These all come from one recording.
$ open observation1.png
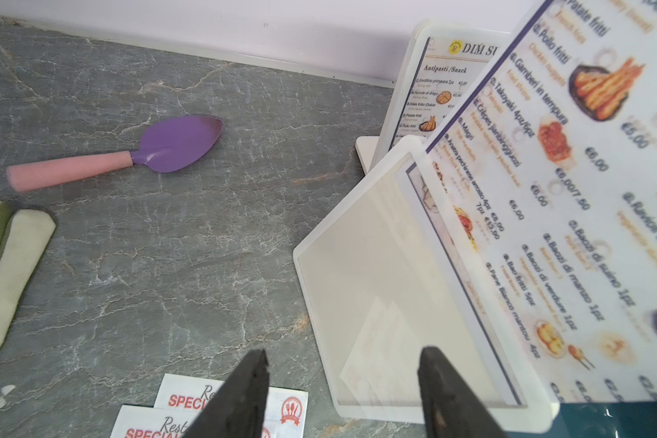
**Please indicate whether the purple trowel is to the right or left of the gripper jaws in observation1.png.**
Left

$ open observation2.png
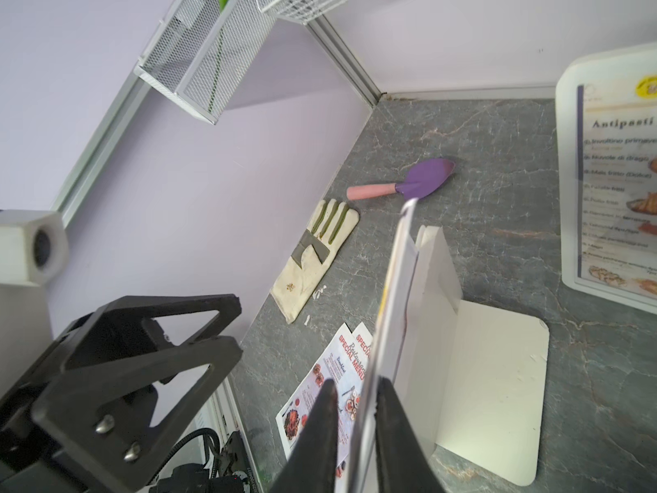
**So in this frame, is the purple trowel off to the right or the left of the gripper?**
Right

